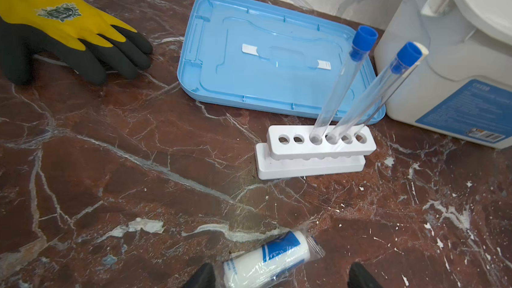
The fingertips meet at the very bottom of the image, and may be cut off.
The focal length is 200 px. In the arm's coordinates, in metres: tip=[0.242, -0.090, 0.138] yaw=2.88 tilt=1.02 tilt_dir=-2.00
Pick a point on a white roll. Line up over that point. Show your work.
White roll: at (265, 269)
Where the gripper would land: (249, 281)
Error right in the image ≈ 0.015 m
Error up in the image ≈ 0.009 m
Image right, in the arm's axes = (cos(yaw), sin(yaw)) = (cos(2.88), sin(2.88)) = (-0.966, 0.259)
Image up, in the arm's axes = (-sin(yaw), cos(yaw)) = (-0.259, -0.966)
Move = error right × image right + error up × image up = 0.015 × (-0.966, 0.259) + 0.009 × (-0.259, -0.966) = (-0.017, -0.005) m
Goal = tip + move = (0.242, -0.090) + (-0.017, -0.005) = (0.225, -0.095) m
Length of the move = √((-0.017)² + (-0.005)²) = 0.018 m
Lined up to begin with (within 0.02 m)? 0.018 < 0.02, so yes
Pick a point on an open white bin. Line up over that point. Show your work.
Open white bin: at (464, 57)
Where the gripper would land: (249, 281)
Error right in the image ≈ 0.234 m
Error up in the image ≈ 0.221 m
Image right, in the arm's axes = (cos(yaw), sin(yaw)) = (cos(2.88), sin(2.88)) = (-0.966, 0.259)
Image up, in the arm's axes = (-sin(yaw), cos(yaw)) = (-0.259, -0.966)
Move = error right × image right + error up × image up = 0.234 × (-0.966, 0.259) + 0.221 × (-0.259, -0.966) = (-0.283, -0.153) m
Goal = tip + move = (0.242, -0.090) + (-0.283, -0.153) = (-0.041, -0.243) m
Length of the move = √((-0.283)² + (-0.153)²) = 0.322 m
Lined up to begin with (within 0.02 m)? 0.322 ≥ 0.02, so no
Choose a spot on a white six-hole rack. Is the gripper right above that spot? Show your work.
White six-hole rack: at (316, 163)
Where the gripper would land: (249, 281)
Error right in the image ≈ 0.078 m
Error up in the image ≈ 0.121 m
Image right, in the arm's axes = (cos(yaw), sin(yaw)) = (cos(2.88), sin(2.88)) = (-0.966, 0.259)
Image up, in the arm's axes = (-sin(yaw), cos(yaw)) = (-0.259, -0.966)
Move = error right × image right + error up × image up = 0.078 × (-0.966, 0.259) + 0.121 × (-0.259, -0.966) = (-0.107, -0.097) m
Goal = tip + move = (0.242, -0.090) + (-0.107, -0.097) = (0.135, -0.187) m
Length of the move = √((-0.107)² + (-0.097)²) = 0.144 m
Lined up (within 0.02 m)? 0.144 ≥ 0.02, so no
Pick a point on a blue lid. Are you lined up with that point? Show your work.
Blue lid: at (259, 72)
Where the gripper would land: (249, 281)
Error right in the image ≈ 0.001 m
Error up in the image ≈ 0.280 m
Image right, in the arm's axes = (cos(yaw), sin(yaw)) = (cos(2.88), sin(2.88)) = (-0.966, 0.259)
Image up, in the arm's axes = (-sin(yaw), cos(yaw)) = (-0.259, -0.966)
Move = error right × image right + error up × image up = 0.001 × (-0.966, 0.259) + 0.280 × (-0.259, -0.966) = (-0.073, -0.270) m
Goal = tip + move = (0.242, -0.090) + (-0.073, -0.270) = (0.169, -0.360) m
Length of the move = √((-0.073)² + (-0.270)²) = 0.280 m
Lined up (within 0.02 m)? 0.280 ≥ 0.02, so no
